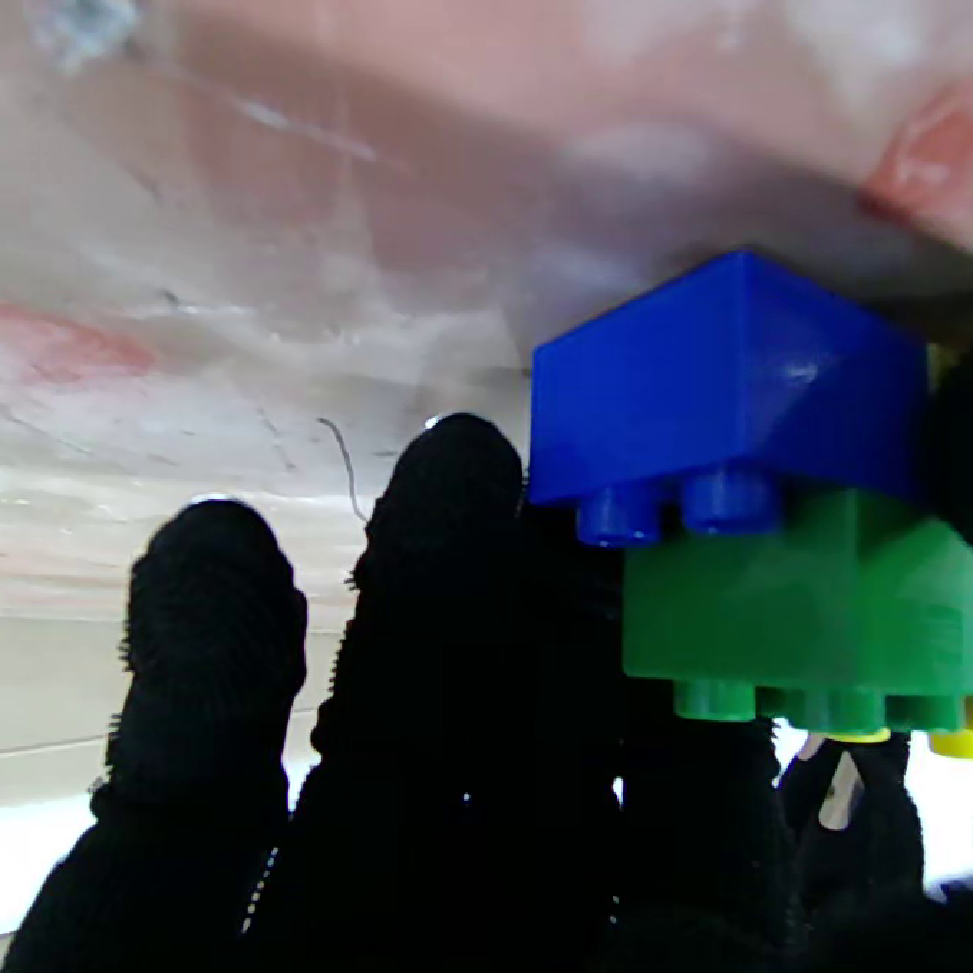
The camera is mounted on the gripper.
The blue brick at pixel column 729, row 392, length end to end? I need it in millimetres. 42 millimetres
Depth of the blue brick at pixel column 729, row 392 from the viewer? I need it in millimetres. 70 millimetres
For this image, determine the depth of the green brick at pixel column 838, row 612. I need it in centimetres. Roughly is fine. 8 centimetres
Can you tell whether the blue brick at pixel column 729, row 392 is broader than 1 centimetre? yes
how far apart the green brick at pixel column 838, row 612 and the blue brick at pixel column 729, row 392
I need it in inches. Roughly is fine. 1 inch
